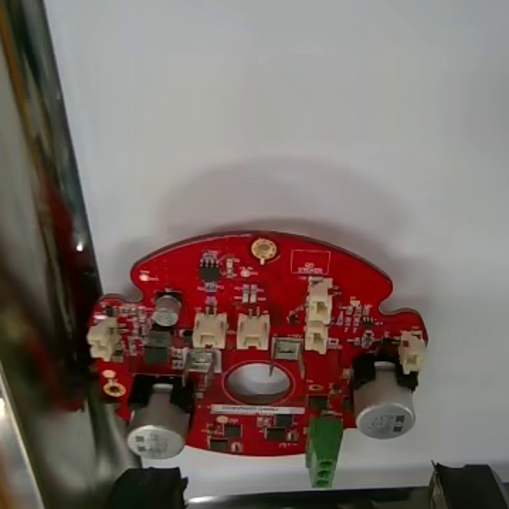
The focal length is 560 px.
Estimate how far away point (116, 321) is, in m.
0.145
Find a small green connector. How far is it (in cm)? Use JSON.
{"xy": [325, 438], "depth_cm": 16.6}
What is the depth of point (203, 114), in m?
0.135
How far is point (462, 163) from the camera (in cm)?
14.4
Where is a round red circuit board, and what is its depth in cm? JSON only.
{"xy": [308, 315], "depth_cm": 14.2}
